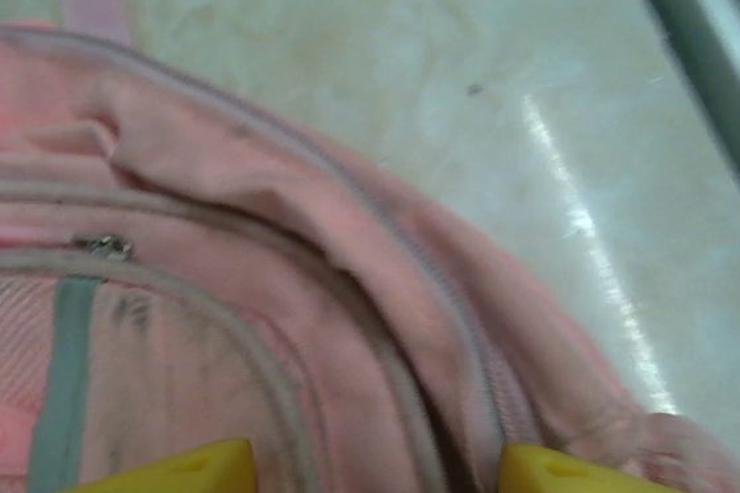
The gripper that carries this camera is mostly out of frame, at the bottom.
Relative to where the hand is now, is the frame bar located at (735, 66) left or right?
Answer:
right
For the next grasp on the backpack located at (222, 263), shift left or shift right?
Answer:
left
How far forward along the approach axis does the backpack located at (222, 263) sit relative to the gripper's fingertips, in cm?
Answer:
4.8
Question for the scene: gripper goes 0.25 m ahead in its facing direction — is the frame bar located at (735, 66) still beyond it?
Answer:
no
